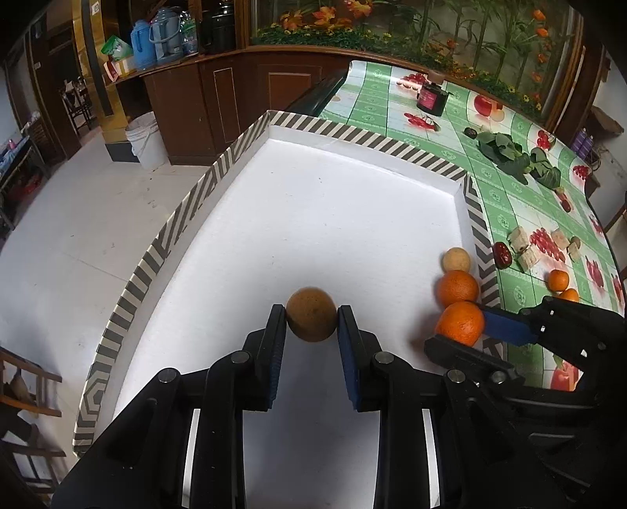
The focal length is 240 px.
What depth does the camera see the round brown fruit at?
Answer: 10.9 centimeters.
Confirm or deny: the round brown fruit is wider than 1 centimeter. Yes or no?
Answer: Yes.
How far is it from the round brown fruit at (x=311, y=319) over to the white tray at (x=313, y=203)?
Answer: 11.6 centimeters.
